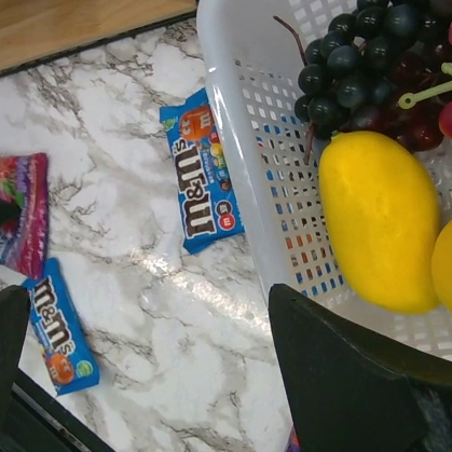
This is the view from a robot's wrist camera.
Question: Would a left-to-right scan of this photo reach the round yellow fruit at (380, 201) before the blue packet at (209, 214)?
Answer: No

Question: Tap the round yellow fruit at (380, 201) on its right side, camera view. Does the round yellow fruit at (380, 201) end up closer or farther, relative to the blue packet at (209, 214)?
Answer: Closer

